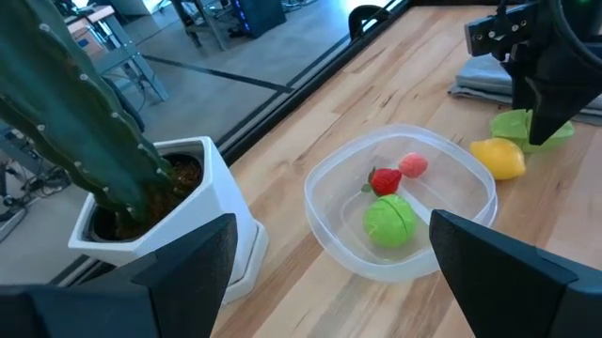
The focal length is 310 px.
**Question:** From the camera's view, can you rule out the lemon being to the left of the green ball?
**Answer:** yes

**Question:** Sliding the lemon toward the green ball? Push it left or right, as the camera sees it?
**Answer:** left

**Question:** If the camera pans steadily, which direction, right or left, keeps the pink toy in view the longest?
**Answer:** right

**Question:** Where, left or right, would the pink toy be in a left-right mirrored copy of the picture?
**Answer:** left

